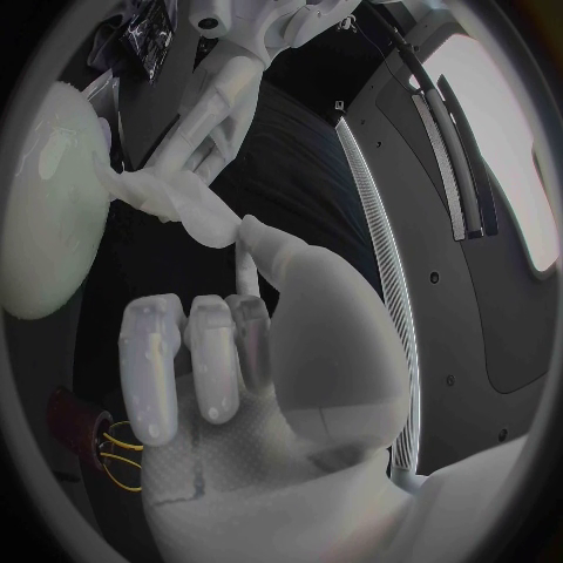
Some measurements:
Q: 400 centimetres: is pixel (345, 169) farther than that from the camera? Answer yes or no.
A: no
Q: closer one? pixel (357, 258) / pixel (205, 283)
A: pixel (205, 283)
Q: Is pixel (394, 229) less than 96 centimetres from the camera? Answer yes or no.
A: no
Q: Can you measure pixel (345, 169) to pixel (205, 283)? No need to be exact. Don't use digits.
A: one hundred ninety-nine centimetres
Q: What is the true 3D distance from pixel (347, 135) to pixel (333, 246)? No need to be exact. Don't use digits.
A: one hundred ninety-eight centimetres
Q: hey which is further back, pixel (333, 246) or pixel (154, 270)
A: pixel (333, 246)
Q: Pixel (347, 135) — depth? No need to be exact. Don't use digits.
A: one hundred ninety-five centimetres
